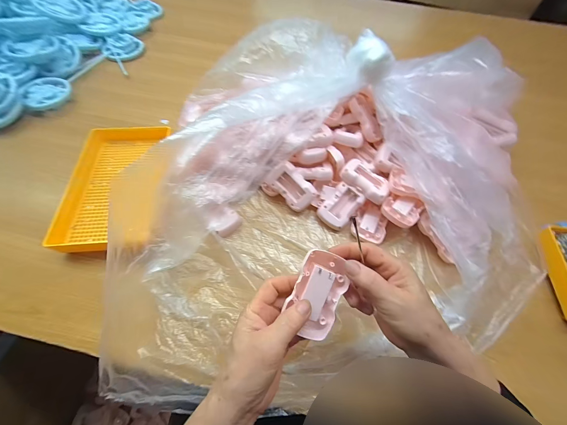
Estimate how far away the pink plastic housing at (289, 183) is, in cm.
42.6
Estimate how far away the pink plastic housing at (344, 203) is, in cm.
42.1
